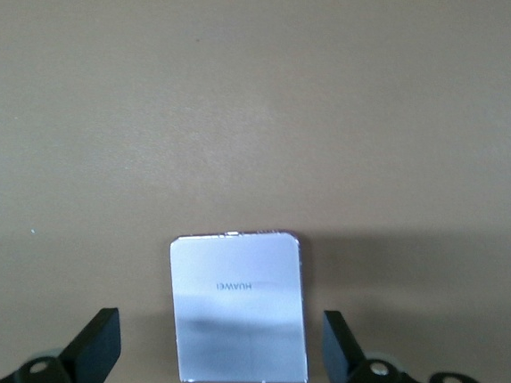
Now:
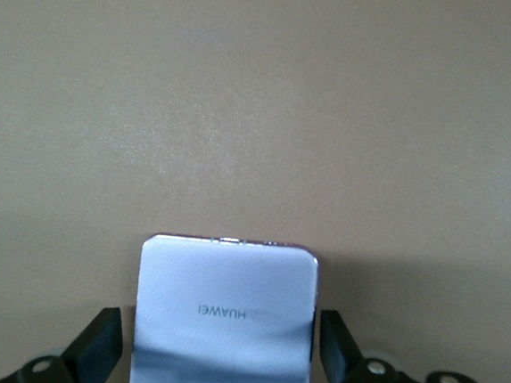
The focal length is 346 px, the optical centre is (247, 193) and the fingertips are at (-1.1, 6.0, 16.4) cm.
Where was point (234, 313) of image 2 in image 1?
[243, 286]
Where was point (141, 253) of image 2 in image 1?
[169, 252]
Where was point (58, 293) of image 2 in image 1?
[113, 286]
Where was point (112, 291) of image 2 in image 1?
[152, 281]
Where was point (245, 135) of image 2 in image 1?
[237, 140]
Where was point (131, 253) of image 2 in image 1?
[161, 251]
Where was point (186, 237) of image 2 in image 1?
[201, 236]
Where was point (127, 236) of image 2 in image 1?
[156, 239]
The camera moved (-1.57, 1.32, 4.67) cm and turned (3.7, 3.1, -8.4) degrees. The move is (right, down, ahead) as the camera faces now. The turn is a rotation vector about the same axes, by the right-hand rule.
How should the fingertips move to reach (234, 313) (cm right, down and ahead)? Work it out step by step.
Same point in image 1: (243, 286)
Lens distortion: small
Corrected for the turn = (243, 286) rotated by (-3.7, -3.1, 8.4) degrees = (209, 308)
Parallax in x = 209 − 234 = -25 px
Pixels from centre = 209 − 247 = -38 px
Depth = (focal length × move right − pixels from centre × move ahead) ÷ parallax = (346 × (-1.57) − (-38) × 4.67) ÷ (-25) = (-543.22 − (-177.46)) ÷ (-25) = -365.76 ÷ (-25) = 14.6 cm
Right of the camera = (x − centre x) × depth ÷ focal length = (234 − 247) × 14.6 ÷ 346 = -0.5 cm
Down from the camera = (y − centre y) × depth ÷ focal length = (313 − 193) × 14.6 ÷ 346 = 5.1 cm
Offset = (right, down, depth) − fingertips = (-0.5, 5.1, 14.6) − (-1.1, 6.0, 16.4) = (0.6, -0.9, -1.8) cm
If I closed now, would that point be between the fingertips? maybe
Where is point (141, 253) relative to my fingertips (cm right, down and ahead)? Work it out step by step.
Same point in image 1: (169, 252)
Lens distortion: small
Corrected for the turn = (169, 252) rotated by (-3.7, -3.1, 8.4) degrees = (138, 262)
Parallax in y = 262 − 253 = 9 px, too small to triangulate
Estimated depth ≈ 14.5 cm
Right of the camera = (x − centre x) × depth ÷ focal length = (141 − 247) × 14.5 ÷ 346 = -4.4 cm
Down from the camera = (y − centre y) × depth ÷ focal length = (253 − 193) × 14.5 ÷ 346 = 2.5 cm
Offset = (right, down, depth) − fingertips = (-4.4, 2.5, 14.5) − (-1.1, 6.0, 16.4) = (-3.3, -3.5, -1.9) cm
If I closed now, would that point be between the fingertips? no
